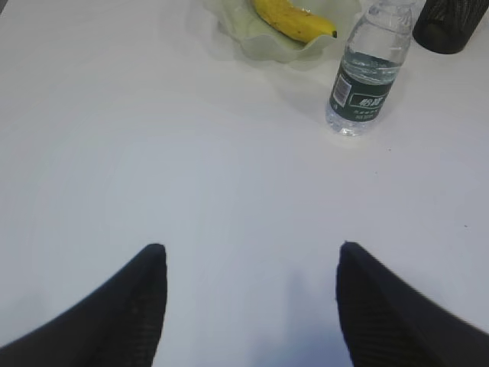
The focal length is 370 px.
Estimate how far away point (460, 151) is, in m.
0.446
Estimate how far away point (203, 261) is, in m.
0.345
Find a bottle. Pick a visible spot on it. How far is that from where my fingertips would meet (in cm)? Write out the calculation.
Where the fingertips would meet: pixel (251, 269), depth: about 12.0 cm
Bottle: pixel (379, 41), depth: about 35.4 cm
Forward = object depth - fingertip depth = 35.4 - 12.0 = 23.4 cm
Right of the fingertips: about 12.3 cm
Down from the fingertips: about -15.3 cm
Total distance = sqrt(forward^2 + right^2 + down^2) = sqrt(23.4^2 + 12.3^2 + (-15.3)^2) = 30.5 cm
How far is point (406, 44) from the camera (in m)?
0.360
